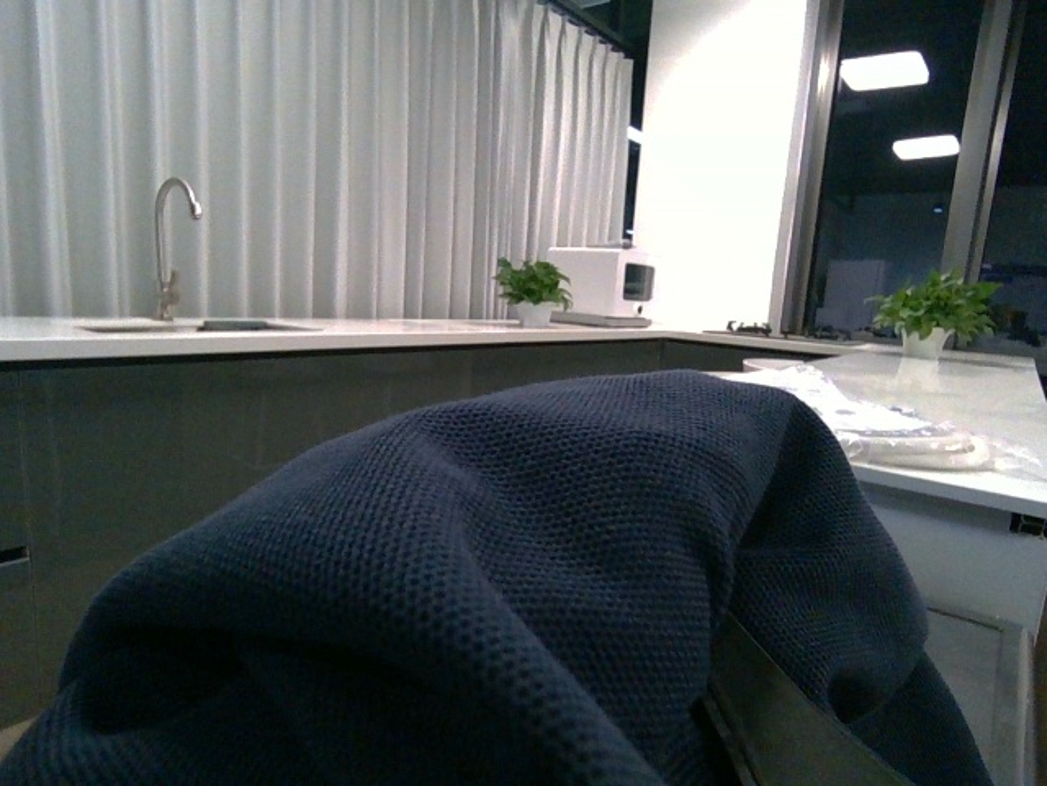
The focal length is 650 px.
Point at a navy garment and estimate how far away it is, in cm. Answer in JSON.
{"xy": [524, 573], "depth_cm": 6.7}
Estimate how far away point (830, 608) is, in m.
0.093
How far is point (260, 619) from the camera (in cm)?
6.5
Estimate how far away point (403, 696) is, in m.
0.062
